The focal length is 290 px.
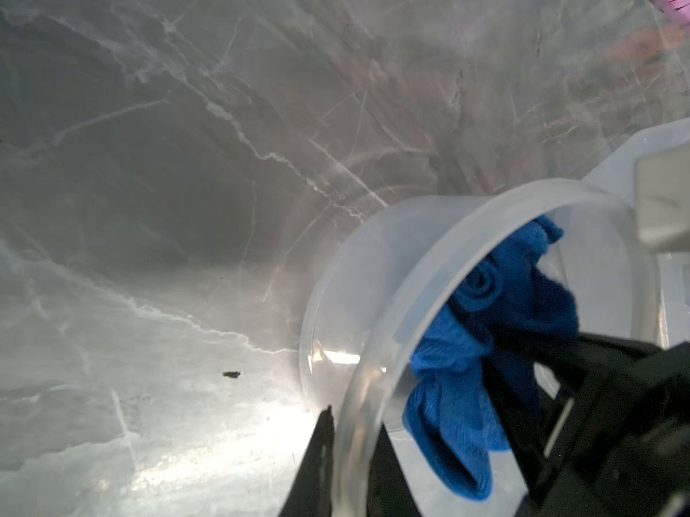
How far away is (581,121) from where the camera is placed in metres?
0.243

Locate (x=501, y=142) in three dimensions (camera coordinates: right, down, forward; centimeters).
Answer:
(11.4, -7.9, 20.6)

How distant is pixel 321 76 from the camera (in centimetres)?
15.0

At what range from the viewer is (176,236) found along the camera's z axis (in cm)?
13.1

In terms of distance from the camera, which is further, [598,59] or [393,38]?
[598,59]

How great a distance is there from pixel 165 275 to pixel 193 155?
0.051m

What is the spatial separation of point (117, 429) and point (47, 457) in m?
0.023

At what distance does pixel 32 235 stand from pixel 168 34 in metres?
0.091

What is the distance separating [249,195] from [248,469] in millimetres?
132

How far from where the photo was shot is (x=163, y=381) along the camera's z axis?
0.133 meters

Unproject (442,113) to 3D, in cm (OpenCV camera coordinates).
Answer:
(6.3, -8.7, 18.3)

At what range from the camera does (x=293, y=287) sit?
153mm

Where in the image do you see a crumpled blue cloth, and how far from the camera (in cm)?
(459, 415), 13.2 cm

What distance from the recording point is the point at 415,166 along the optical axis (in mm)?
178

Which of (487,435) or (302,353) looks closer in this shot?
(487,435)

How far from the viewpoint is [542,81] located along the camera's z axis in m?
0.219

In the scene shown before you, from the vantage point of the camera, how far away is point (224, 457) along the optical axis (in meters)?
0.146
